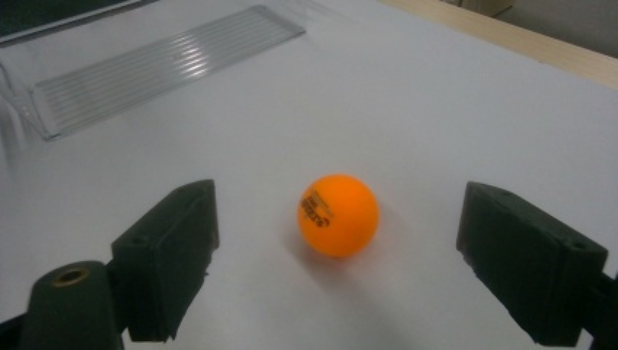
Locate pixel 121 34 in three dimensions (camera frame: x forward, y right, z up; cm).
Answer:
(33.8, -20.1, 15.1)

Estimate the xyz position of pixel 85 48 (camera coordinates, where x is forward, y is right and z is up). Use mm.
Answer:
(321, -228, 129)

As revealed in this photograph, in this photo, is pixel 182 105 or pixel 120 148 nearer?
pixel 120 148

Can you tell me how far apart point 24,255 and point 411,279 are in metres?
0.212

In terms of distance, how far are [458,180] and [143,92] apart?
0.844ft

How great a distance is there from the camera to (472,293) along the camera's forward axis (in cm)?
15.3

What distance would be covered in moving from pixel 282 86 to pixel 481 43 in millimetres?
198

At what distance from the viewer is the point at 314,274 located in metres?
0.163

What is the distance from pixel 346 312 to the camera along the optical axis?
15.0 cm

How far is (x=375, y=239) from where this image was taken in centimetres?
17.4

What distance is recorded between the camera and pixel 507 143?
21.6 cm

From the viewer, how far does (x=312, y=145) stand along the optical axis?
0.730 ft

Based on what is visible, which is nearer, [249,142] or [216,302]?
[216,302]

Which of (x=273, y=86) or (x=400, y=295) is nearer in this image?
(x=400, y=295)

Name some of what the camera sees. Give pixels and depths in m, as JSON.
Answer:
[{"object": "ball", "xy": [338, 215], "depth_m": 0.140}]

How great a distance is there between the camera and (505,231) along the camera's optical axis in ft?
0.252

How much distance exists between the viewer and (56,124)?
0.812 ft

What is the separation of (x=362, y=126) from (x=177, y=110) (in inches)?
5.81
